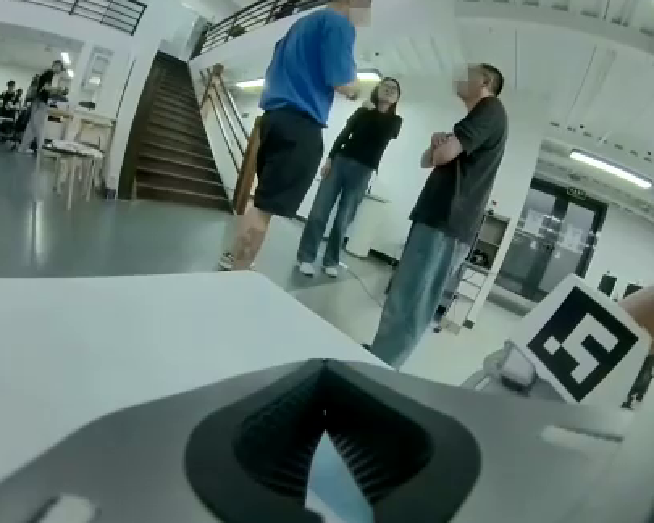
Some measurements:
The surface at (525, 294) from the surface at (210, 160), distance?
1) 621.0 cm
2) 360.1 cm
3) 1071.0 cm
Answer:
1
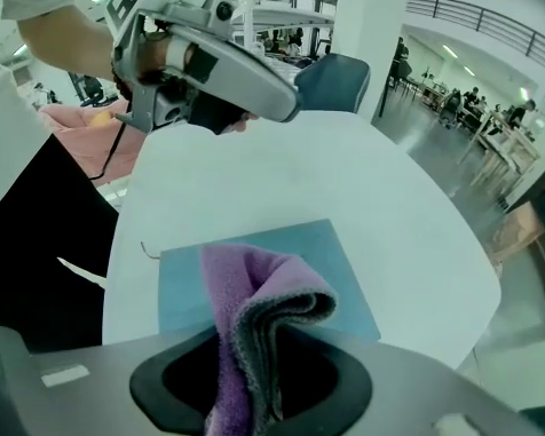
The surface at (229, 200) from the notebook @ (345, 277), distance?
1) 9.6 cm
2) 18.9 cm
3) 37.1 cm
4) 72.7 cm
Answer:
2
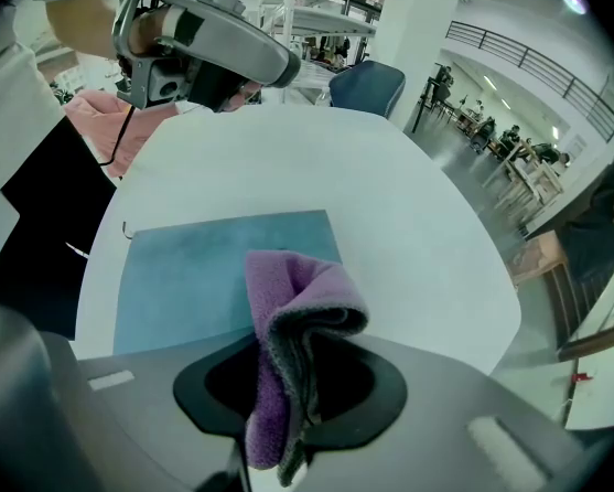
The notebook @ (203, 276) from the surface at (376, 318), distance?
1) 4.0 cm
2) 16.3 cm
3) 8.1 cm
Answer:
2
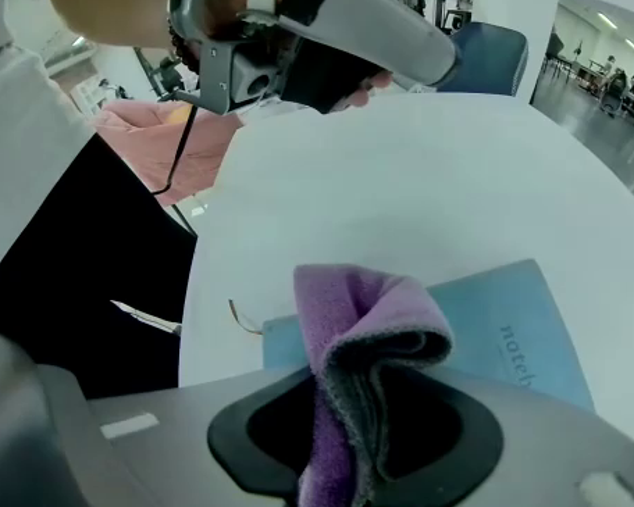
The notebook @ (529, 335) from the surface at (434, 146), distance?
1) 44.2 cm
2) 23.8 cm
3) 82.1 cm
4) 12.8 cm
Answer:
2
